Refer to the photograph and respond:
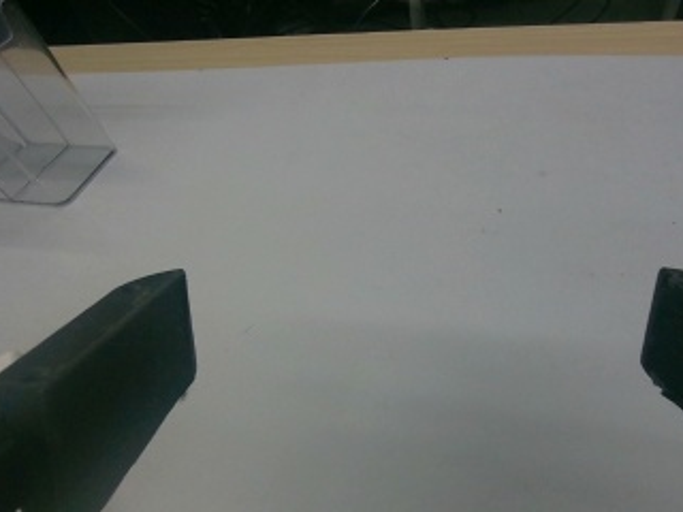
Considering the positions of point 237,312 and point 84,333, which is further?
point 237,312

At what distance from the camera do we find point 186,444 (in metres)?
0.181

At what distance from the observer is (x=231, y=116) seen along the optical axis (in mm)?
331

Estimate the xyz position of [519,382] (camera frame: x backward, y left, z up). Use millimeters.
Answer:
(-170, -67, -48)

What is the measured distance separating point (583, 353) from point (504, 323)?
3.1 cm

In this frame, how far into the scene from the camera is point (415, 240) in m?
0.225

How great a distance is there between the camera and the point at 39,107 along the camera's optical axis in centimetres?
27.7

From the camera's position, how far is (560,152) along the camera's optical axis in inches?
9.62

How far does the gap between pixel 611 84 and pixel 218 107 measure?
10.38 inches

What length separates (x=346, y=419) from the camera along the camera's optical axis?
0.573ft

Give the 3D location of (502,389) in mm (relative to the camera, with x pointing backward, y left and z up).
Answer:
(-170, -61, -50)

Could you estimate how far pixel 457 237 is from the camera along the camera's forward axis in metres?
0.220

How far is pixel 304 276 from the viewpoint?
22.4 centimetres

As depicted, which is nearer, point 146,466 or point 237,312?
point 146,466

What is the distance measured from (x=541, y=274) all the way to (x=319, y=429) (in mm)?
114

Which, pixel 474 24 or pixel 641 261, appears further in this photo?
pixel 474 24

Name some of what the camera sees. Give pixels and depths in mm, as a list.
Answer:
- organizer (7, 137): 277 mm

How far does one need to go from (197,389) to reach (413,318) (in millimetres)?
94
